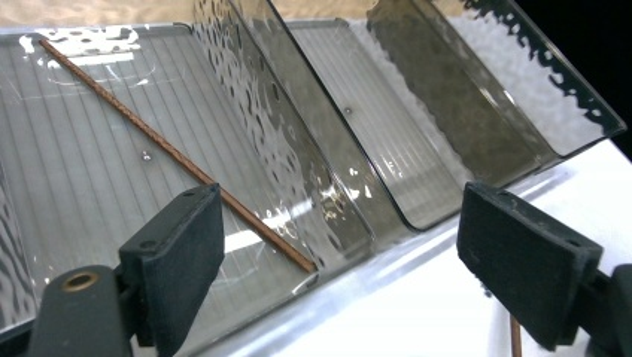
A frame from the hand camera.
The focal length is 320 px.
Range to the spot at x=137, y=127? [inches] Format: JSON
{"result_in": 9.0}
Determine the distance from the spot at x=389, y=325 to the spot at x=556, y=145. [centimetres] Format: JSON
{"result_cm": 31.9}
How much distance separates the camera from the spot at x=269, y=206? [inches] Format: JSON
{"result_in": 9.2}
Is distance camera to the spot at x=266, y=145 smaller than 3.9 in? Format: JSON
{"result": false}
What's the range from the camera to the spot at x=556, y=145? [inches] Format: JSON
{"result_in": 15.1}
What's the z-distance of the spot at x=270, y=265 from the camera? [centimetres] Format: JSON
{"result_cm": 21.5}
